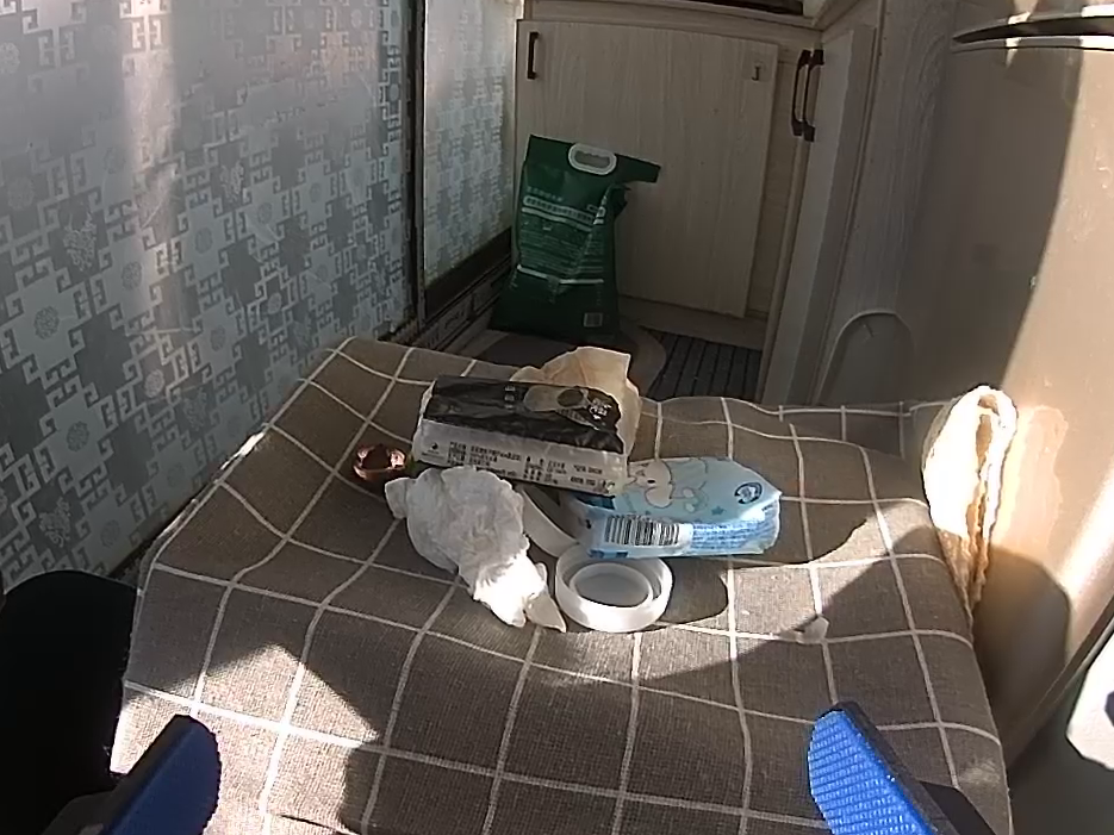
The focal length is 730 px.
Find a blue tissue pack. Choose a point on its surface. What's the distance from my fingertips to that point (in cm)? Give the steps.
Where the fingertips would meet: pixel (517, 703), depth ~ 12.9 cm
Blue tissue pack: pixel (707, 508), depth ~ 26.1 cm
Ahead = object depth - fingertip depth = 26.1 - 12.9 = 13.2 cm
Right of the fingertips ~ 7.1 cm
Down from the fingertips ~ -3.4 cm
Total distance = sqrt(ahead**2 + right**2 + down**2) = sqrt(13.2**2 + 7.1**2 + (-3.4)**2) = 15.4 cm
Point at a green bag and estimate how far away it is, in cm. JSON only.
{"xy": [561, 287], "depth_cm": 141.3}
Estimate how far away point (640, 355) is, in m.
1.456
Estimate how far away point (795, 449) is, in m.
0.310
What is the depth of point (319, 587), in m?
0.230
